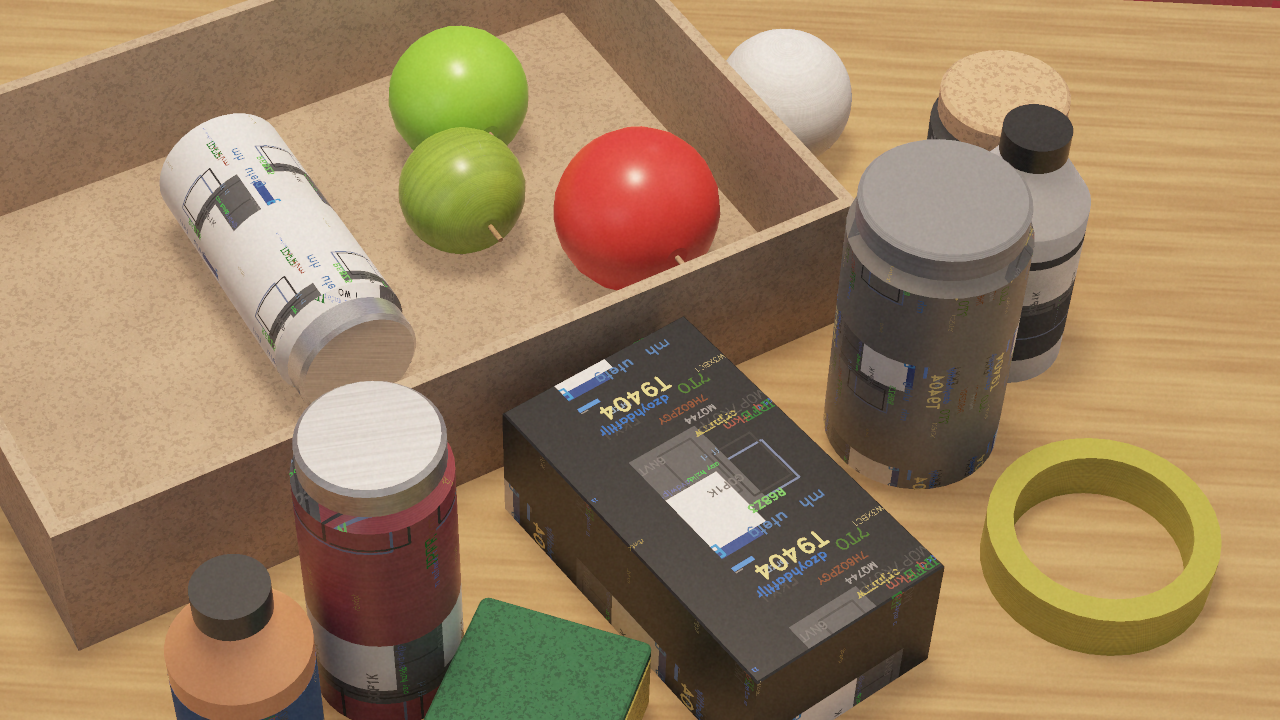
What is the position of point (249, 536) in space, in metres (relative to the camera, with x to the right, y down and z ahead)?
(-0.162, 0.073, 1.023)

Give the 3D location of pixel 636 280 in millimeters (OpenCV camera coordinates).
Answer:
(-2, -36, 1119)

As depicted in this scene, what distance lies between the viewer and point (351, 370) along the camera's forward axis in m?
1.076

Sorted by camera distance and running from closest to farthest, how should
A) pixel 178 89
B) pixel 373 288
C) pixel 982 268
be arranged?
pixel 982 268
pixel 373 288
pixel 178 89

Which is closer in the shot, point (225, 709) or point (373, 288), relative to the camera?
point (225, 709)

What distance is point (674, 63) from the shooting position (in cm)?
119.4

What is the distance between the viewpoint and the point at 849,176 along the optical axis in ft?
3.987

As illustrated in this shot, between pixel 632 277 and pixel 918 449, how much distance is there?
0.157 metres

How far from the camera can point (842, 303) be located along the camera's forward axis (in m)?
1.031

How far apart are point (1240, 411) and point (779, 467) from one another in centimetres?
24.3

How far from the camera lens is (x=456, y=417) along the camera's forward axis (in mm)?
1044

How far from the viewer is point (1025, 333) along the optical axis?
1.101 m

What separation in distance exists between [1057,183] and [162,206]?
0.429m

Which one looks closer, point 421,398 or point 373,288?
point 421,398

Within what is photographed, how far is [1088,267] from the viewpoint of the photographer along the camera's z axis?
1176mm

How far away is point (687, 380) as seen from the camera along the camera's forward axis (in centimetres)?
103.6

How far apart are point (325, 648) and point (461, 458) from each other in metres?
0.134
